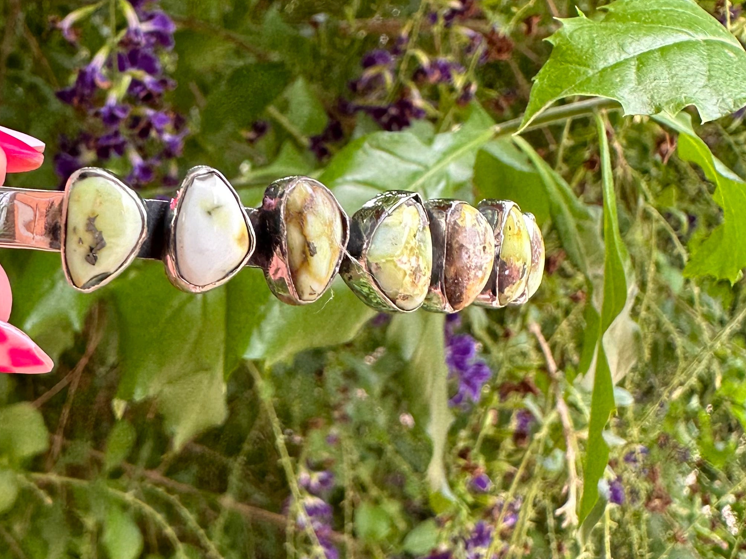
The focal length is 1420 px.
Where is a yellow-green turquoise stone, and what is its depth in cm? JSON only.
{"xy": [313, 237], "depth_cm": 13.9}
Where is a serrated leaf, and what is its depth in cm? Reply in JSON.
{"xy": [605, 321], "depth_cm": 16.7}
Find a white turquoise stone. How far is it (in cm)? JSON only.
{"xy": [209, 231], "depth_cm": 13.4}
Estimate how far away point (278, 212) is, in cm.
14.0
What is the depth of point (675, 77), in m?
0.133
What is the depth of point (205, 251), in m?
0.134
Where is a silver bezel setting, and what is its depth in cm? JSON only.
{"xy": [172, 233], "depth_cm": 13.4}
